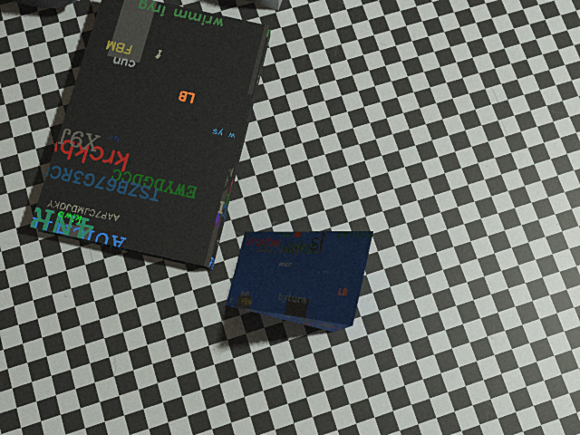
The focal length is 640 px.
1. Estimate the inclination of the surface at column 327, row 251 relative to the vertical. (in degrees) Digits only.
37
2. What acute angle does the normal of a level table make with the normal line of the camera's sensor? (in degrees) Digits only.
12
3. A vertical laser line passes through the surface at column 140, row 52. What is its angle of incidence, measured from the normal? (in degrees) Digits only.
0
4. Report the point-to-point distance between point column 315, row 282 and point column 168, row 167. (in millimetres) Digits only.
133
